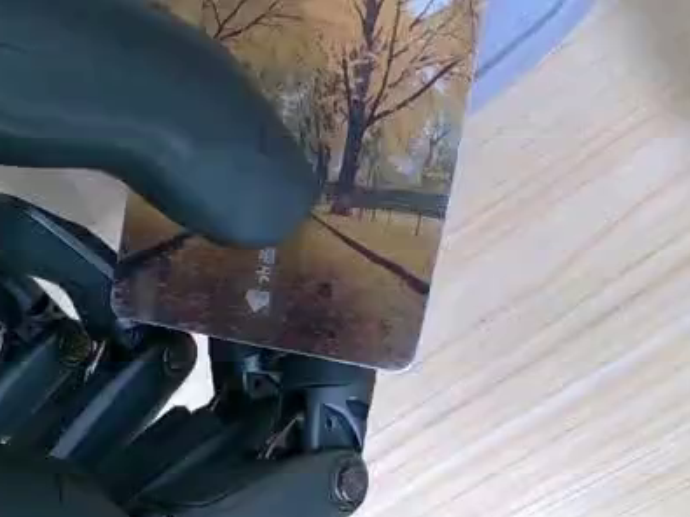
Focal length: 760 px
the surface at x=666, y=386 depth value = 217 mm
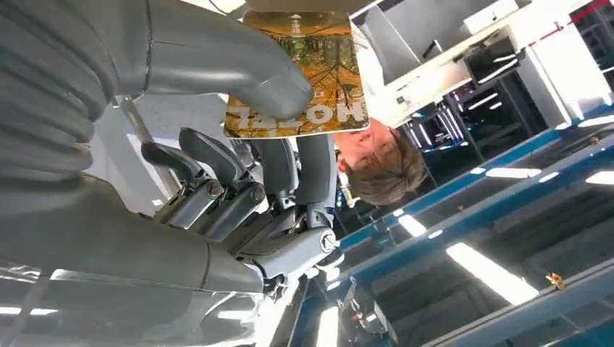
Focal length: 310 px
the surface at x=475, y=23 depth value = 2302 mm
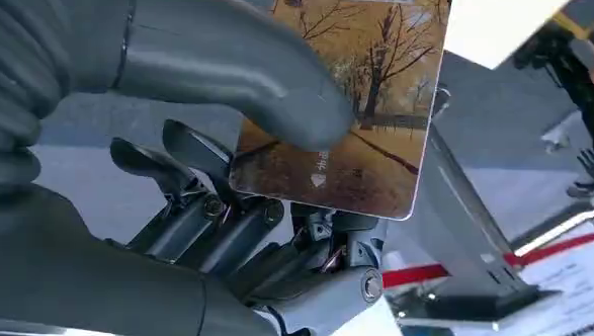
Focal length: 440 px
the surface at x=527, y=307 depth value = 1104 mm
